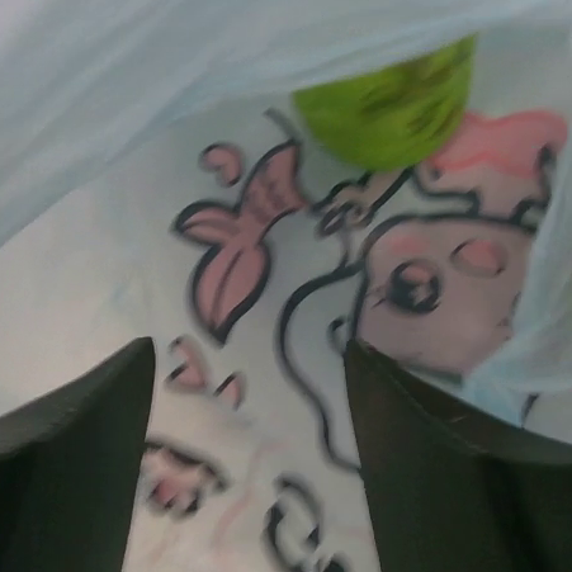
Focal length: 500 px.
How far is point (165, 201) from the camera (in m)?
0.26
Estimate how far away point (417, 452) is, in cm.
8.8
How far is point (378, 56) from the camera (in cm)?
23.5
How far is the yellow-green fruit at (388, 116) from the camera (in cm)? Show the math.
Real size ≈ 6.8 cm
Edges: (318, 139), (468, 91)
Apparent size = √((468 - 318)² + (139 - 91)²) = 157 px
Depth = focal length · real size / apparent size = 500 · 6.8 / 157 = 21.7 cm
